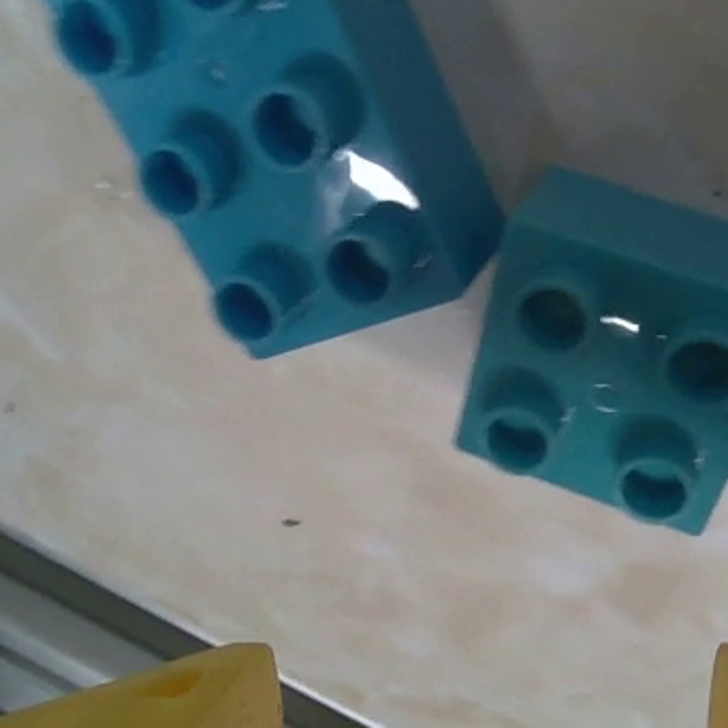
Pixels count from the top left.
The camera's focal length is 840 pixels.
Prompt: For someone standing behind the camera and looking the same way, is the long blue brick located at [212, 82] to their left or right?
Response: Left

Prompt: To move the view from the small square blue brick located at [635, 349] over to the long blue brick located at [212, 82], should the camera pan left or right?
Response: Left

